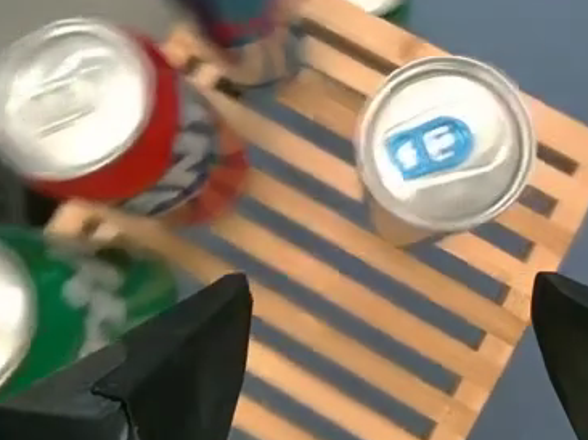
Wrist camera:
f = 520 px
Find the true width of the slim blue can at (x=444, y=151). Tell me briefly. The breadth of the slim blue can at (x=444, y=151) is about 1.8 in.
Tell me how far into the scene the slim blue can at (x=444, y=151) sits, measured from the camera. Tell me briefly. The distance from the camera to the slim blue can at (x=444, y=151) is 5.3 in.
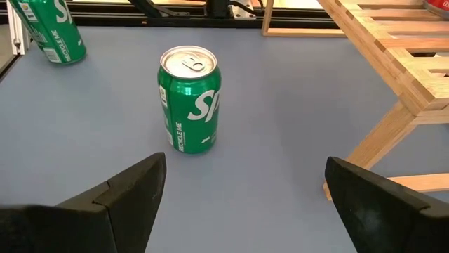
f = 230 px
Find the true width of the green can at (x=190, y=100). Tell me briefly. The breadth of the green can at (x=190, y=100) is about 2.4 in.
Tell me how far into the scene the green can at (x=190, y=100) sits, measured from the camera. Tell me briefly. The distance from the camera to the green can at (x=190, y=100) is 8.6 in.
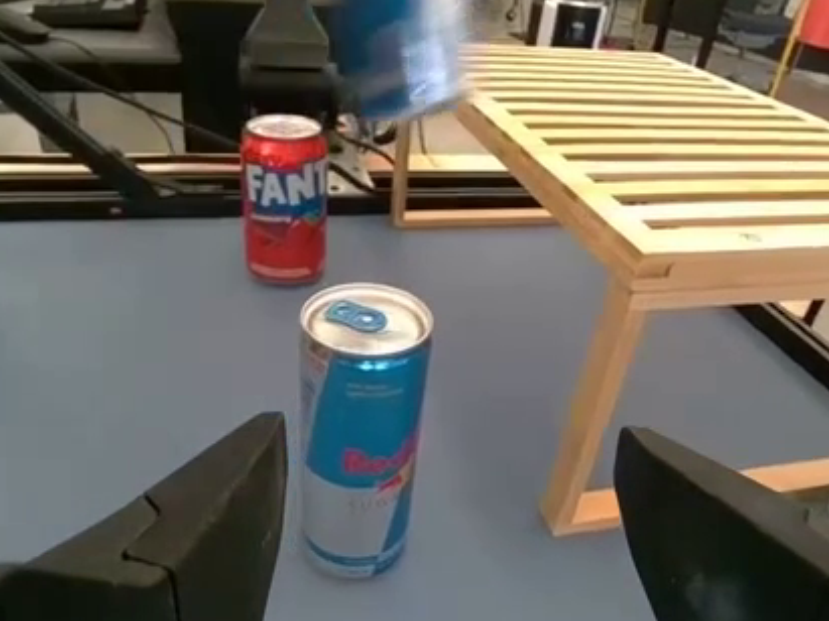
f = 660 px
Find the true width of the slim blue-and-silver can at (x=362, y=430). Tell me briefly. The breadth of the slim blue-and-silver can at (x=362, y=430) is about 1.9 in.
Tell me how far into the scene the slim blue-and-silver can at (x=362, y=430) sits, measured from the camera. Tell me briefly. The distance from the camera to the slim blue-and-silver can at (x=362, y=430) is 10.1 in.
